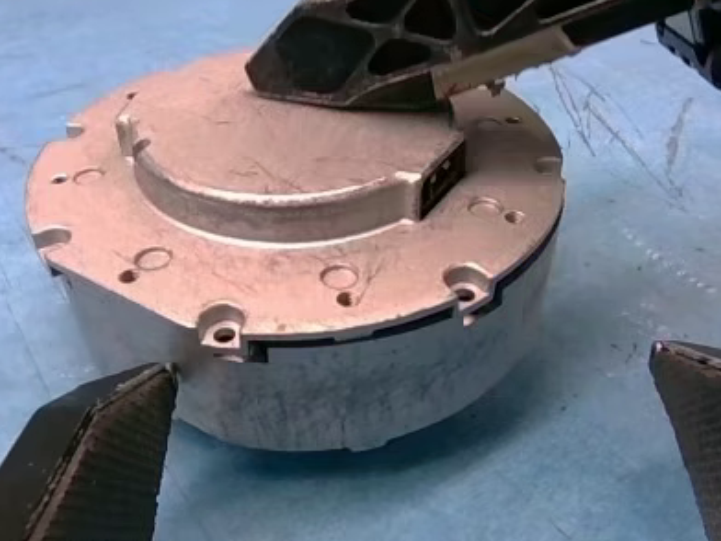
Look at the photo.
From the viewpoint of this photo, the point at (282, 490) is 12.2 cm away.
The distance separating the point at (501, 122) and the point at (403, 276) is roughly 5.0 cm.
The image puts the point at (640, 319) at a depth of 16.2 cm.
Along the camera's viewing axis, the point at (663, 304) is 16.6 cm out.
